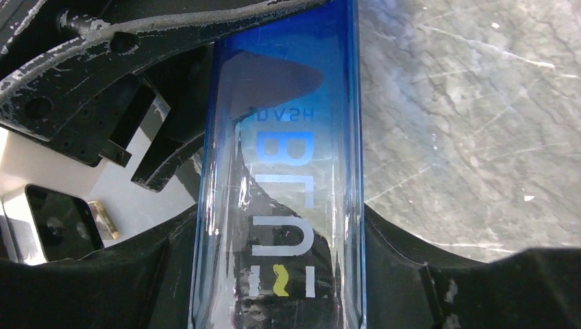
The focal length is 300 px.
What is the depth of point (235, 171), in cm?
11.6
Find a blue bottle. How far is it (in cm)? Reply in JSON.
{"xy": [279, 273], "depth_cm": 10.5}
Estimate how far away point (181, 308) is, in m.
0.09
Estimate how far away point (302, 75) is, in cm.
12.3
